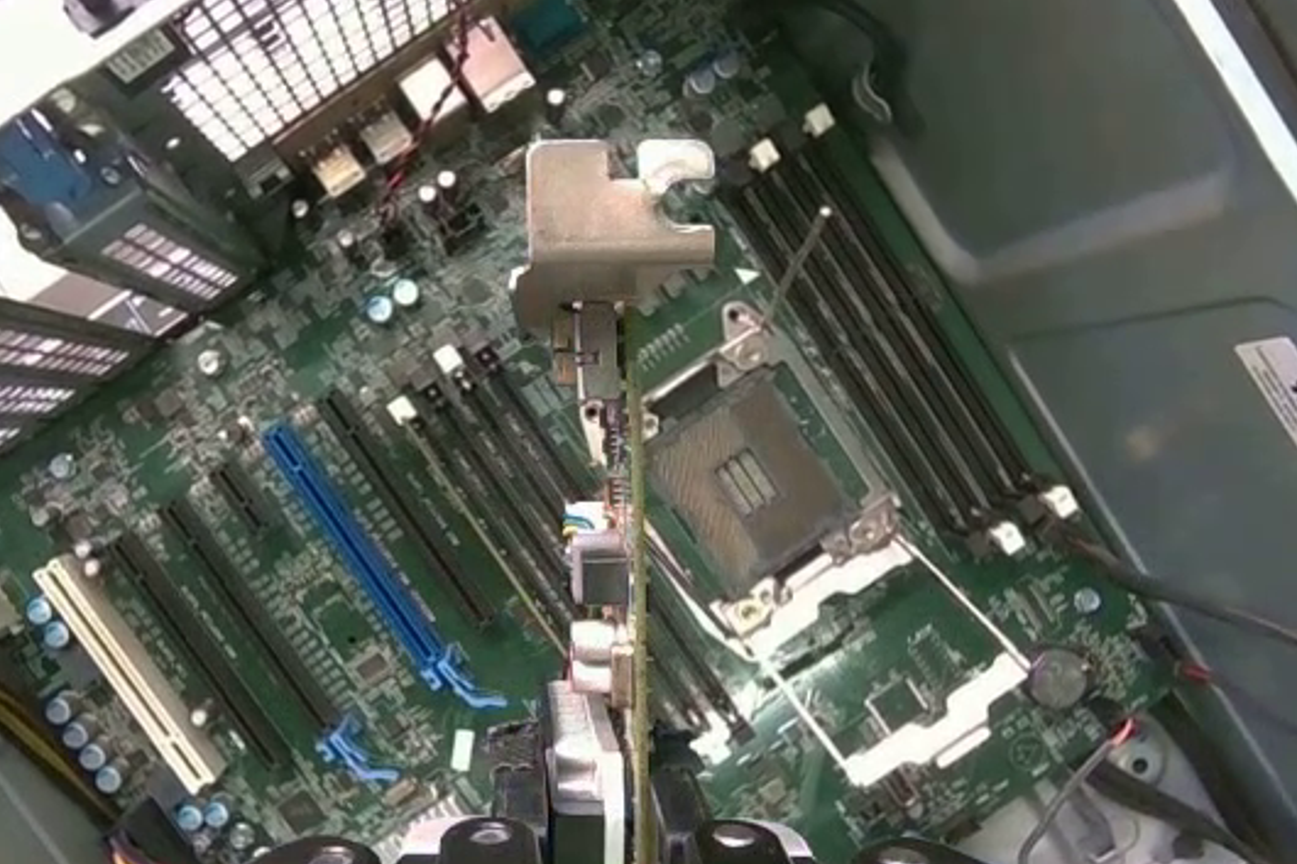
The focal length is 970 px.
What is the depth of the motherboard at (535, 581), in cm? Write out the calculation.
Physical size ≈ 30.5 cm
Edges: (194, 839), (939, 277)
Apparent size = √((939 − 194)² + (839 − 277)²) = 933 px
Depth = focal length × physical size / apparent size = 970 × 30.5 / 933 = 31.7 cm
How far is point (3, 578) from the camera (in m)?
0.309
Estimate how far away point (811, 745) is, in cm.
31.9
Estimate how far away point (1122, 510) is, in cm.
30.5
